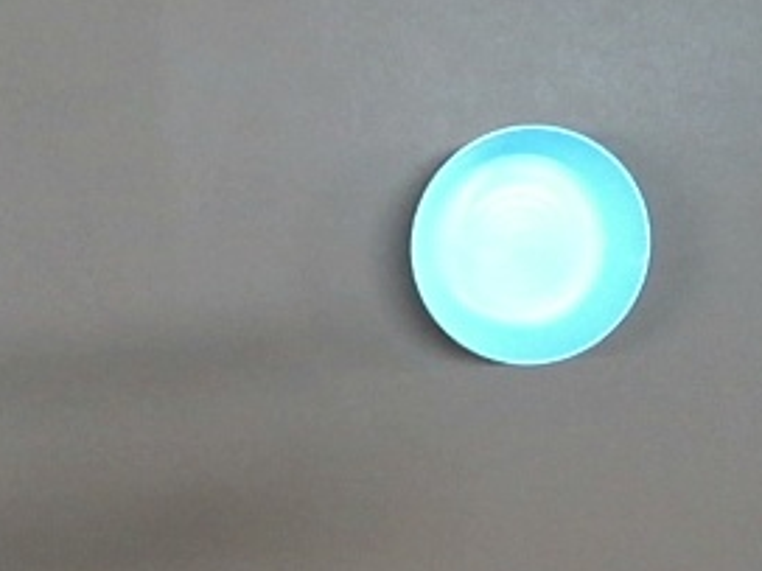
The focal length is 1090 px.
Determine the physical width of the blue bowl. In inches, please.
5

